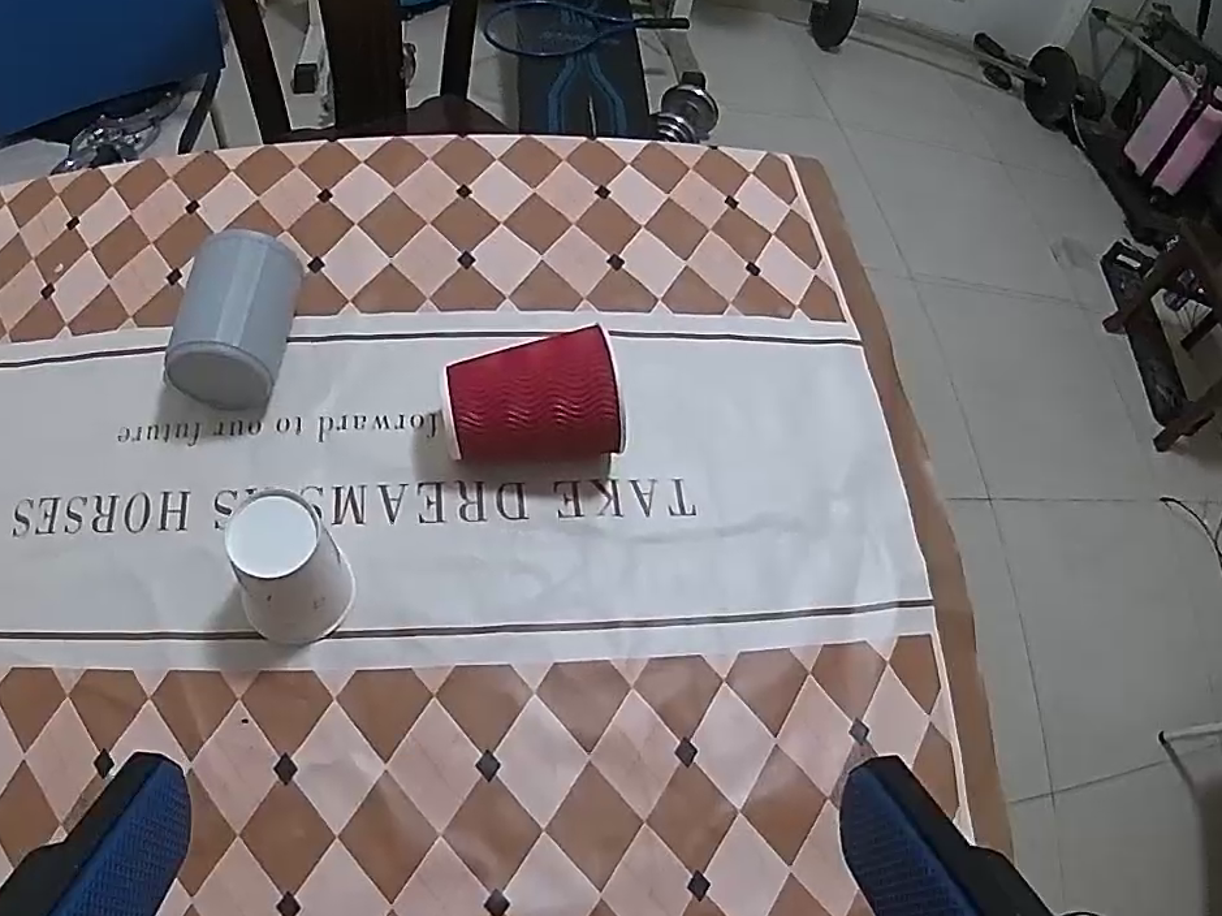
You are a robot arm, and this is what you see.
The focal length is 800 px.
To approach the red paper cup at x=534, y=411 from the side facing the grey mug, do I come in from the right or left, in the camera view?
Left.
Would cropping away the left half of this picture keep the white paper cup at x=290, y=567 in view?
No.
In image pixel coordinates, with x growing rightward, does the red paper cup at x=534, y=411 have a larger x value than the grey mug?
Yes.
